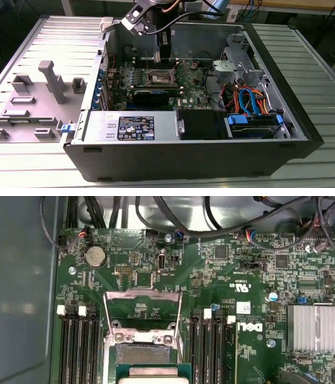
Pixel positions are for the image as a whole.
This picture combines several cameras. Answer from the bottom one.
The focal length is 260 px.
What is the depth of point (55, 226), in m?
0.258
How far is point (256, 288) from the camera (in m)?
0.249
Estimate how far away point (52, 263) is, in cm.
25.6
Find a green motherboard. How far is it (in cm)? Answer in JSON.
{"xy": [218, 275], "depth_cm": 25.2}
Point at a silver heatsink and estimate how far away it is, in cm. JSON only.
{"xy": [314, 328], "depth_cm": 23.0}
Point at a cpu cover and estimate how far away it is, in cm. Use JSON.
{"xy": [143, 293], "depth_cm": 25.4}
